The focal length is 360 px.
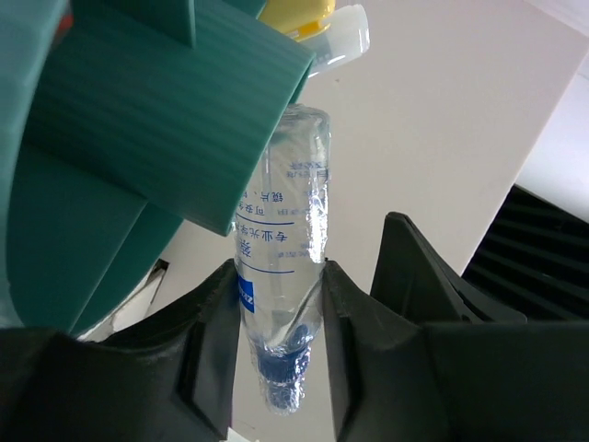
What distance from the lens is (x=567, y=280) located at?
100.54 inches

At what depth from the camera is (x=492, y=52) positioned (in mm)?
678

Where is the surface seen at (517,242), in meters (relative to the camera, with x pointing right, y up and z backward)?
(1.676, -0.163, -2.728)

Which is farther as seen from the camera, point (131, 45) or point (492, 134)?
point (492, 134)

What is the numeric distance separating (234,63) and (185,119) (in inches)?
0.69

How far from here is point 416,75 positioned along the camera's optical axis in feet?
2.236

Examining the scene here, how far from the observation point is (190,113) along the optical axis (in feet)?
0.277

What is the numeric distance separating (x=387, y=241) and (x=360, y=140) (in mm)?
484

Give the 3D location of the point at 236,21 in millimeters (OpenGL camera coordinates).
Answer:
(-15, 49, -88)

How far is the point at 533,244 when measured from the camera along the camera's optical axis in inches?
105.04

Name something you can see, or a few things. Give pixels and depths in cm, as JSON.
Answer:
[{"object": "blue cap", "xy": [283, 366], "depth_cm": 14.1}]

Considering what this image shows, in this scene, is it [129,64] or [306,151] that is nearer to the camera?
[129,64]

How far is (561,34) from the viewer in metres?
0.673

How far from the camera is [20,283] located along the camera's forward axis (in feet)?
0.293

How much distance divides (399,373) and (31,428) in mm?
41

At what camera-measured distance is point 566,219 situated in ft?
8.004

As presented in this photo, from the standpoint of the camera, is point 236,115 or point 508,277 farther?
point 508,277

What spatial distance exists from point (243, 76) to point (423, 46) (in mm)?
705
